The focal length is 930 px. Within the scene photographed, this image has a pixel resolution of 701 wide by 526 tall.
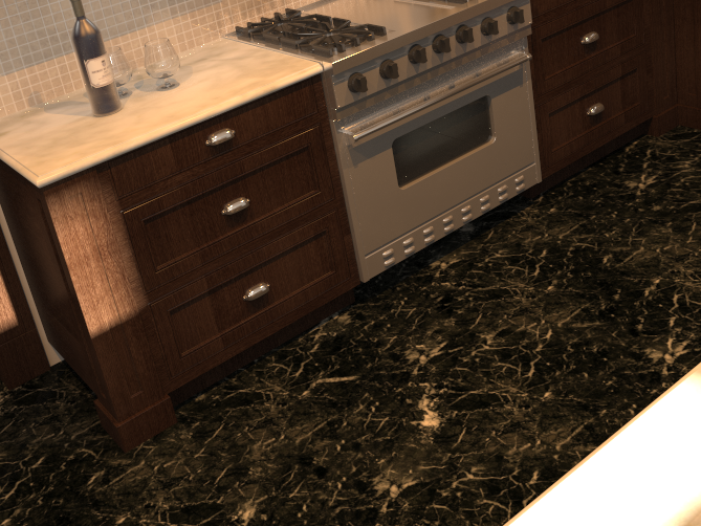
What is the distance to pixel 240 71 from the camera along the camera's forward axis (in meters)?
2.88

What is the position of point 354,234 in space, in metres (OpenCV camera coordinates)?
(0.01, -0.10, 3.13)

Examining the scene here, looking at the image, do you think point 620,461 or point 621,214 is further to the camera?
point 621,214

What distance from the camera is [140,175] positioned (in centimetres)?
259

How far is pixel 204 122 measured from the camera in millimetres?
2661

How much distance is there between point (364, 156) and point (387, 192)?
18cm

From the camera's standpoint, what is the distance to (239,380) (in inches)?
120

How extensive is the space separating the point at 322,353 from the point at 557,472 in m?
0.90

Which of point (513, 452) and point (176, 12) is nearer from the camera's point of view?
point (513, 452)

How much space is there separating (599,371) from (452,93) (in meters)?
1.02

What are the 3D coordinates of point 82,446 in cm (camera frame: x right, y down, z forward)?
(-81, 55, 290)

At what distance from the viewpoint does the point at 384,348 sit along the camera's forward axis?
10.1ft

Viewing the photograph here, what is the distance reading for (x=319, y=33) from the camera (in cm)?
300

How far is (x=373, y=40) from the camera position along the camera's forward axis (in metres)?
2.91

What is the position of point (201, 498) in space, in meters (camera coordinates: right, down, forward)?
(-0.40, 0.63, 2.63)

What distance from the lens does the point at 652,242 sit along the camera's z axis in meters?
3.33

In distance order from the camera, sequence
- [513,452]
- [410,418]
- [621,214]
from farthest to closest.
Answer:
[621,214] > [410,418] > [513,452]

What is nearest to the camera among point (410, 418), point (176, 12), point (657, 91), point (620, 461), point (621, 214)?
point (620, 461)

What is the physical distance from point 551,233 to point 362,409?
1119 mm

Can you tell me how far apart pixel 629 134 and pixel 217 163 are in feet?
6.84

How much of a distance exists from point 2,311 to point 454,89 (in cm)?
169

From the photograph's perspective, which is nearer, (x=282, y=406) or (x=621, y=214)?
(x=282, y=406)

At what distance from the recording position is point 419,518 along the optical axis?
2439mm
